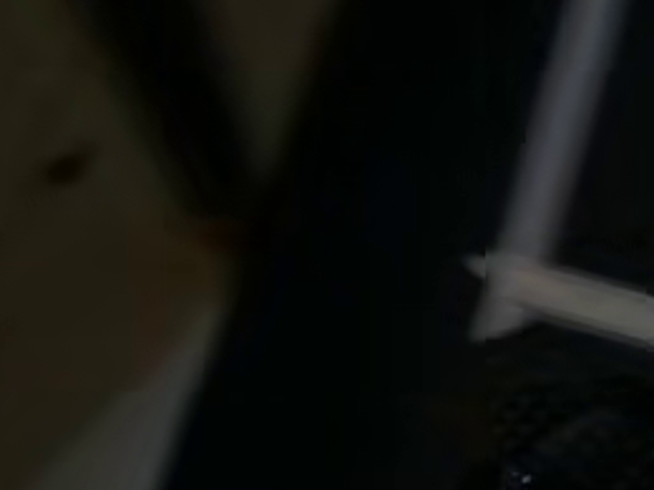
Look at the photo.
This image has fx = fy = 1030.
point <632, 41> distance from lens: 0.79 metres
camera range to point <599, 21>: 0.80 metres
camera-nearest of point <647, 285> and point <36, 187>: Point <647, 285>
